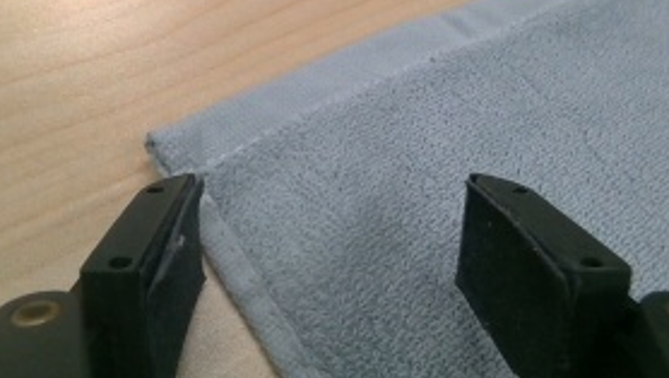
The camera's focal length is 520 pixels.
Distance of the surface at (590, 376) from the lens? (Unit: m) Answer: 0.075 meters
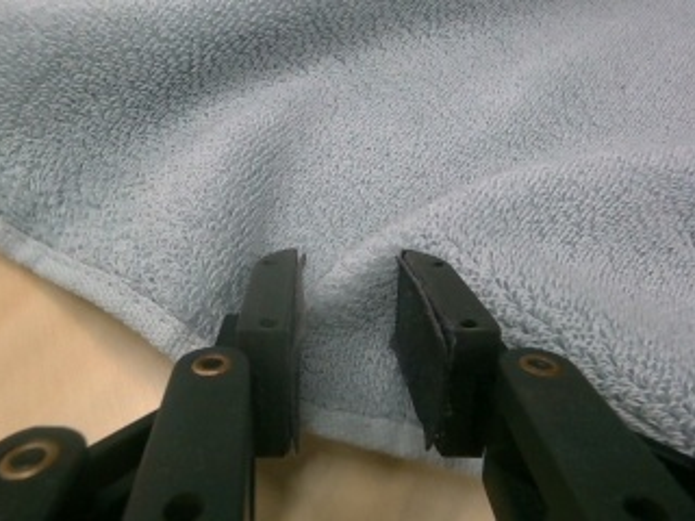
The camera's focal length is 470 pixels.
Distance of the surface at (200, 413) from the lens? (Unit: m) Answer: 0.060 meters
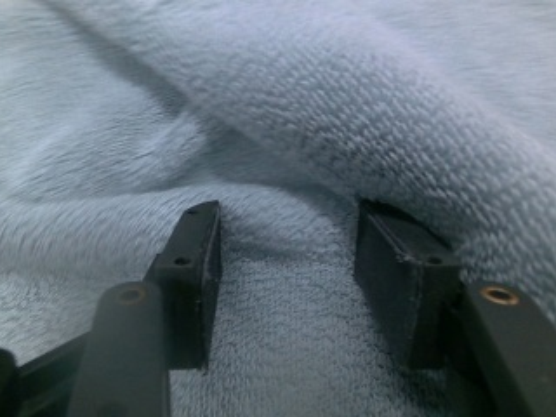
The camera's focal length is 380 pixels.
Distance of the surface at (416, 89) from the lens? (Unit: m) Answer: 0.090 meters
